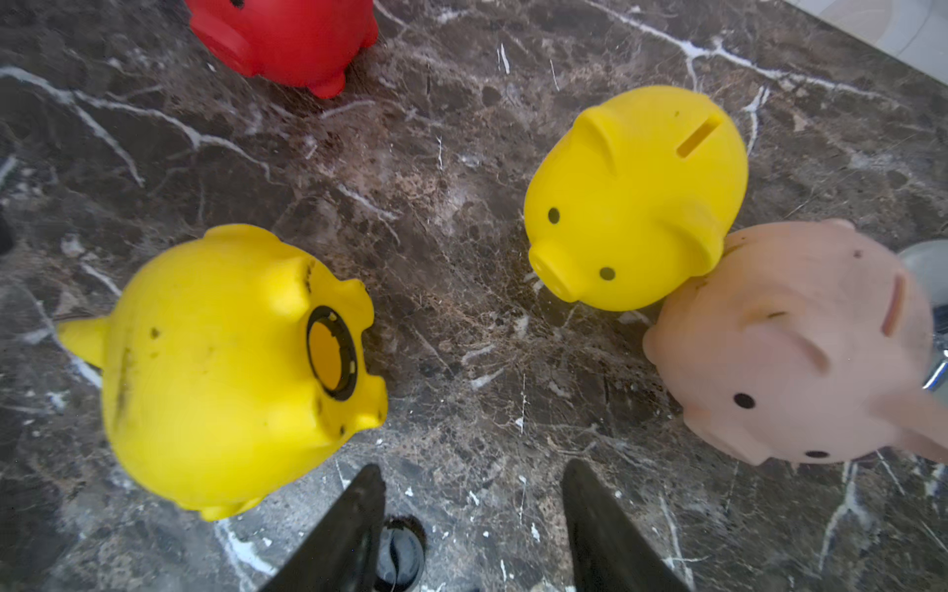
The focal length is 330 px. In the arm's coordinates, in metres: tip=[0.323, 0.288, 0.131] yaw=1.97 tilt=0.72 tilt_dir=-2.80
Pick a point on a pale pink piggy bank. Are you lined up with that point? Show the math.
Pale pink piggy bank: pixel (800, 349)
Where the gripper would land if lowered straight down: (464, 430)
Gap right in the image ≈ 0.132 m
Gap up in the image ≈ 0.040 m
Image right, in the arm's axes = (cos(yaw), sin(yaw)) = (cos(1.97), sin(1.97)) = (-0.389, 0.921)
Image up, in the arm's axes = (-sin(yaw), cos(yaw)) = (-0.921, -0.389)
Move = gap right × image right + gap up × image up = 0.132 × (-0.389, 0.921) + 0.040 × (-0.921, -0.389) = (-0.088, 0.106) m
New position = tip + move = (0.323, 0.288) + (-0.088, 0.106) = (0.235, 0.394) m
Length of the move = √((-0.088)² + 0.106²) = 0.138 m
Lined up (within 0.02 m)? 0.138 ≥ 0.02, so no
